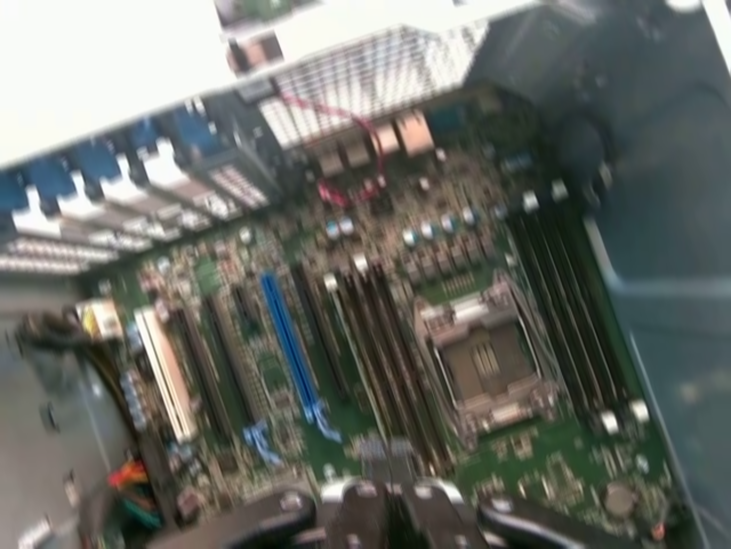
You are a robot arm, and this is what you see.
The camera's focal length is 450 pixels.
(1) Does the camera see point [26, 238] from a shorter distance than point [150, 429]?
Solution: Yes.
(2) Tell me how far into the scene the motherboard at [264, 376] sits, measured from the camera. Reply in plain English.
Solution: It's 29.8 cm away.
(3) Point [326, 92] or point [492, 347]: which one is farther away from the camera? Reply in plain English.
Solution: Point [492, 347] is the more distant one.
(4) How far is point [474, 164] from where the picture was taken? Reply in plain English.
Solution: I'd say 30.1 cm.
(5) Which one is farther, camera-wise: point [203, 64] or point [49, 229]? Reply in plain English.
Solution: It would be point [49, 229].
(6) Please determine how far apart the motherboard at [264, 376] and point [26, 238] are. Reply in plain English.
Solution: roughly 15.3 cm
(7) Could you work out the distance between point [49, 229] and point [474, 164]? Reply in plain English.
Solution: Around 24.6 cm, point to point.
